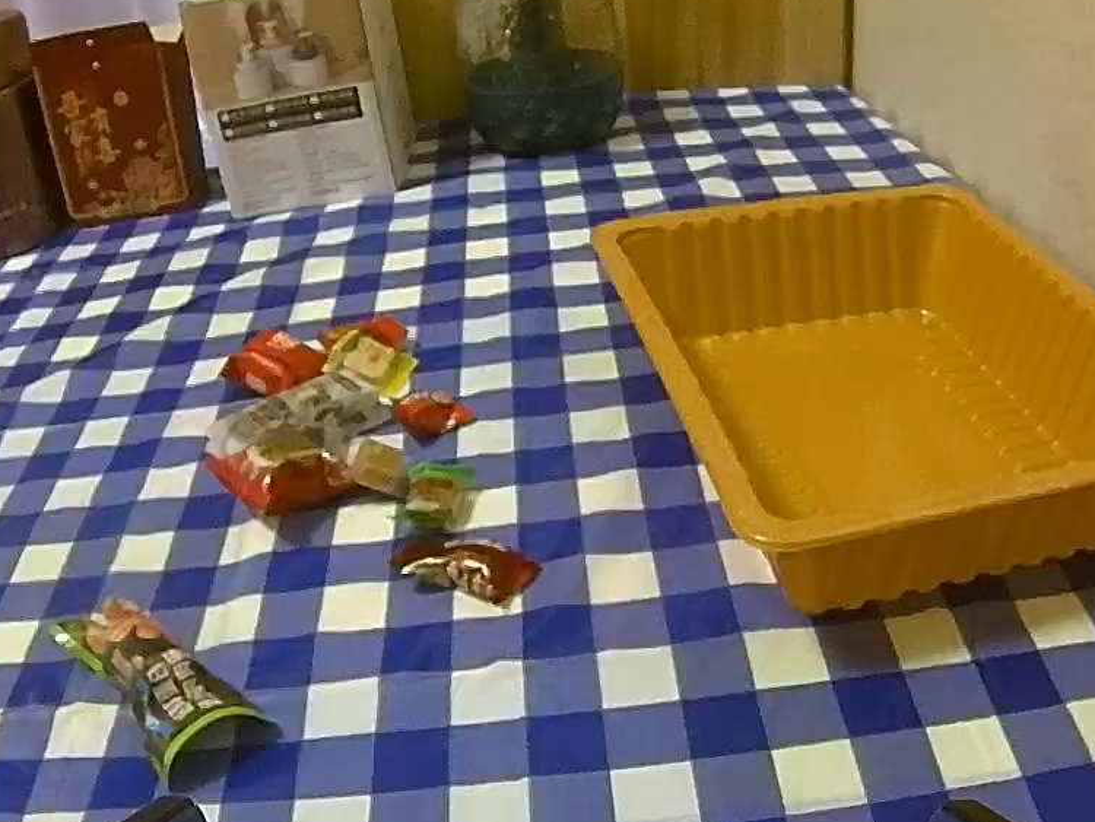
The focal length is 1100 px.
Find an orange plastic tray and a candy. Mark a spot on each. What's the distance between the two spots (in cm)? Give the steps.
Orange plastic tray: pixel (905, 402), depth ≈ 52.0 cm
Candy: pixel (492, 573), depth ≈ 43.6 cm
Offset across the image ≈ 21.4 cm
Depth offset = 52.0 - 43.6 = 8.4 cm
Total distance = √(offset across the image² + depth offset²) = √(21.4² + 8.4²) = 23.0 cm
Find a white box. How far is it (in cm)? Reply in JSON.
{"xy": [297, 66], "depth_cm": 72.2}
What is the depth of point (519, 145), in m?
0.81
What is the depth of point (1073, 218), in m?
0.58
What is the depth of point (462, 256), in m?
0.69
